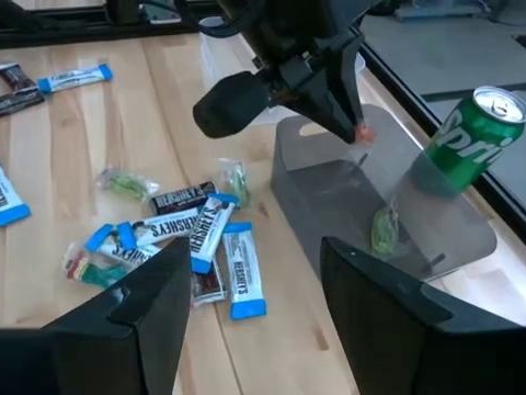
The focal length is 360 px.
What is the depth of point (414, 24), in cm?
250.1
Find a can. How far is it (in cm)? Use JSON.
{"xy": [482, 126], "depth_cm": 34.4}
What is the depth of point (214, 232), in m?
0.349
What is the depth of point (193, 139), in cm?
44.8
